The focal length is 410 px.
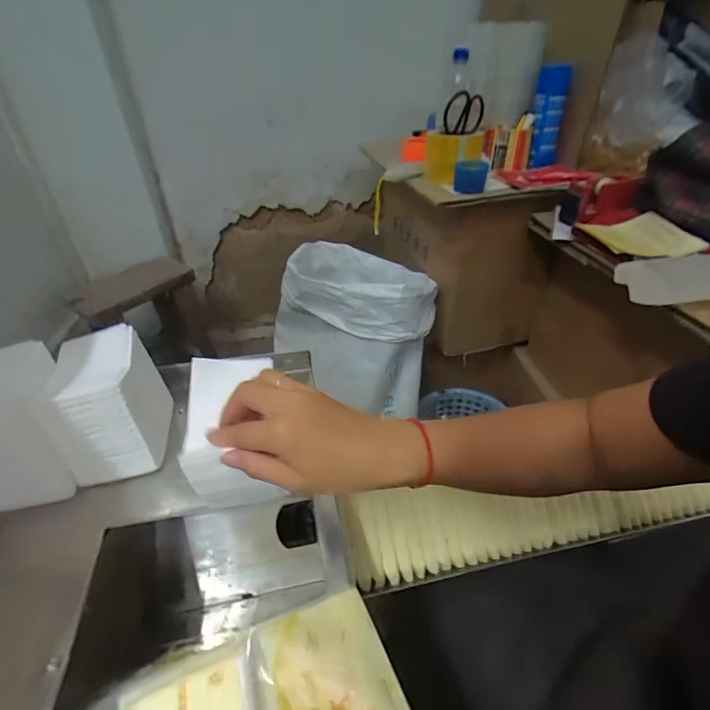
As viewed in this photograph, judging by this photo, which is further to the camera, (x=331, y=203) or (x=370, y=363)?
(x=331, y=203)

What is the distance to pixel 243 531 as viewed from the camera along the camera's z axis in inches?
18.30

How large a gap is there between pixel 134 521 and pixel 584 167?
103.9 cm

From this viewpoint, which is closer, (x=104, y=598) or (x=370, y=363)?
(x=104, y=598)

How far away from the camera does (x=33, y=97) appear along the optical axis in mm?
1012

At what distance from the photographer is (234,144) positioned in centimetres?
124.8

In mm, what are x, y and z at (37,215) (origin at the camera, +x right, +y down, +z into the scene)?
(-991, -435, 1283)

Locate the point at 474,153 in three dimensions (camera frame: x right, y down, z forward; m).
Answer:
(0.266, -0.446, 0.912)

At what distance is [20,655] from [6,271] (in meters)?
1.510

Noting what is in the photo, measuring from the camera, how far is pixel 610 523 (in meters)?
0.448

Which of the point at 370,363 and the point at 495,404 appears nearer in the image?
the point at 370,363

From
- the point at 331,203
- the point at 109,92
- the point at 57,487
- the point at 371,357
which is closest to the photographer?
the point at 57,487

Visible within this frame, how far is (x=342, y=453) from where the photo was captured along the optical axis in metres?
0.274

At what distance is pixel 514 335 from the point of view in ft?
3.697

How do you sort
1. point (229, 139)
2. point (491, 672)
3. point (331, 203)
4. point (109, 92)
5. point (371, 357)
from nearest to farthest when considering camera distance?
point (491, 672), point (371, 357), point (109, 92), point (229, 139), point (331, 203)

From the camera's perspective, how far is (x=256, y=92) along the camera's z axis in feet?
3.256

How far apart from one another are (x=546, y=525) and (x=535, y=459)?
162 millimetres

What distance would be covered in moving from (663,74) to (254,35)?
0.773 metres

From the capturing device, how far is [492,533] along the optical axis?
0.431 metres

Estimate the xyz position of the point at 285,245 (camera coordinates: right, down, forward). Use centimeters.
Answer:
(-28.6, -44.9, 167.9)

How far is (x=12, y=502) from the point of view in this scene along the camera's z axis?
345 mm

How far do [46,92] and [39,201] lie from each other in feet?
1.212

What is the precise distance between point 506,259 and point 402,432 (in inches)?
31.57
